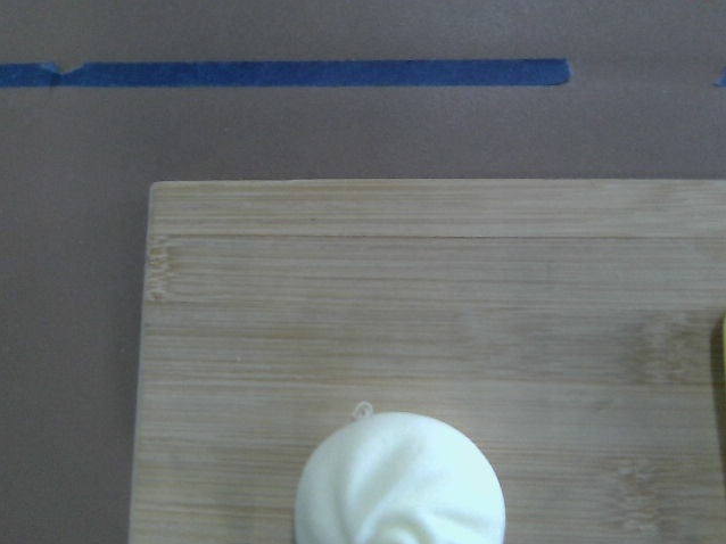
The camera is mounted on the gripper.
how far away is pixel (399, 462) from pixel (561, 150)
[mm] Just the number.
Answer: 123
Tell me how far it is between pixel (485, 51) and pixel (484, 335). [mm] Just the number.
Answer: 105
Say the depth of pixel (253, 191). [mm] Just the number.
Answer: 180
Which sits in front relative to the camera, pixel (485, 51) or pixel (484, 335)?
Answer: pixel (484, 335)
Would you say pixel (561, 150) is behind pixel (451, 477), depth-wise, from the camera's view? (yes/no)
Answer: Yes
